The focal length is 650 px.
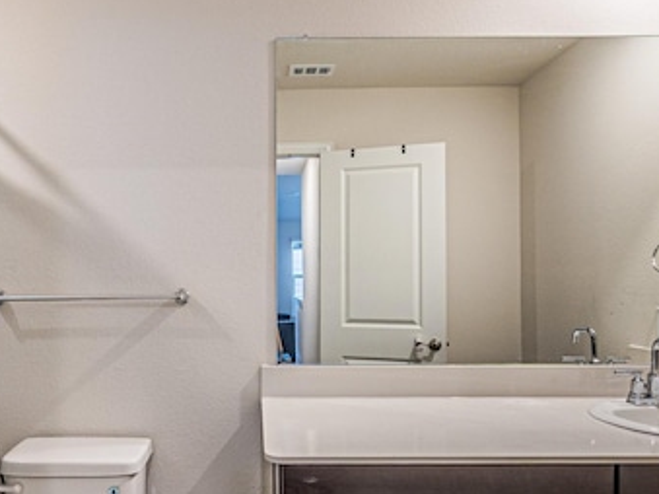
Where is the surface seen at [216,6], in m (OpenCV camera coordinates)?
(-0.36, -0.75, 2.03)

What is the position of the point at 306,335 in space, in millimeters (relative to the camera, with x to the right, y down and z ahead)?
(-79, 277, 2012)

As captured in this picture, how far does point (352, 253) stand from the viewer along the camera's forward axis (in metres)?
2.03

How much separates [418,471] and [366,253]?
0.79m

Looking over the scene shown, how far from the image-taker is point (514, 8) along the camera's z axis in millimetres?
2131

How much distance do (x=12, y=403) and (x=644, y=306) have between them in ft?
6.47

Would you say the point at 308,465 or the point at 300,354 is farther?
the point at 300,354

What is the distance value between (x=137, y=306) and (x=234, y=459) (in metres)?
0.57

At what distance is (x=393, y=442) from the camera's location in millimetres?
1497

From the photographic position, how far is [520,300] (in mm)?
2085

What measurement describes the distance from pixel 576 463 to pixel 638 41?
138 cm

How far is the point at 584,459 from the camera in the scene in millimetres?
1431

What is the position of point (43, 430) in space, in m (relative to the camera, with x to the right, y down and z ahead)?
(-0.89, 0.57, 1.90)

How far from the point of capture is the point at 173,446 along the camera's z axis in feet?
6.41

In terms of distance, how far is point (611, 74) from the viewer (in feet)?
7.08

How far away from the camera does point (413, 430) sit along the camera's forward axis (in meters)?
1.61

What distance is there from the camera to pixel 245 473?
6.50 ft

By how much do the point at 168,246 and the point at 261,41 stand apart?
700 millimetres

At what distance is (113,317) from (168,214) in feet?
1.19

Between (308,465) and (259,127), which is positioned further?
(259,127)

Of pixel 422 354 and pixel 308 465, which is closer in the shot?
pixel 308 465
